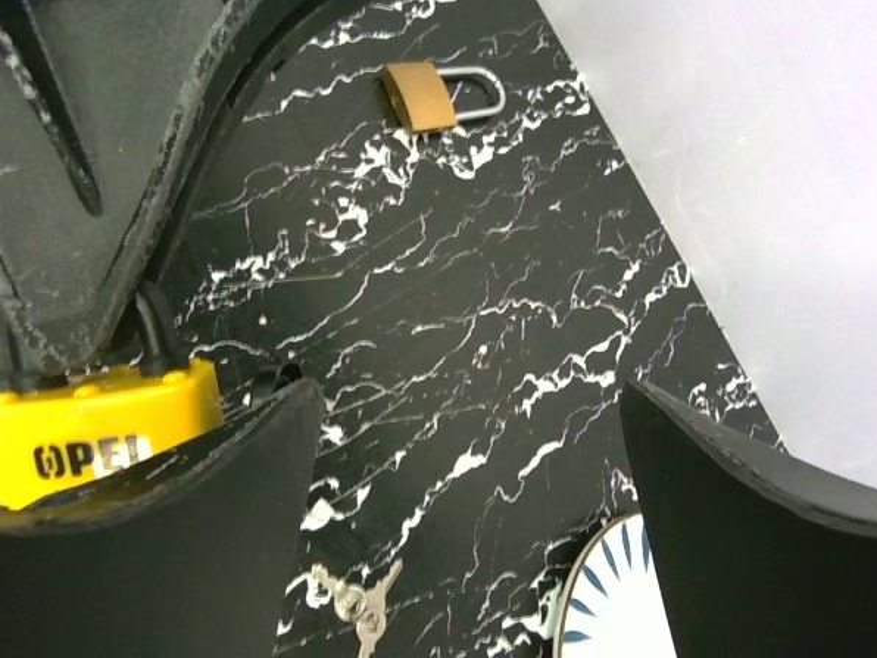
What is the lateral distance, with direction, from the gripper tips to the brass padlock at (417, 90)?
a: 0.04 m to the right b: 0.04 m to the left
b
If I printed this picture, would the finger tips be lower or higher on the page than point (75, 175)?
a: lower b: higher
a
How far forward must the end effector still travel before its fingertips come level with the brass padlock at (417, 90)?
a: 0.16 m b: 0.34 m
b
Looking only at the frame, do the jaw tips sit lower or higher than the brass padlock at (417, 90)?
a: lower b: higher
a
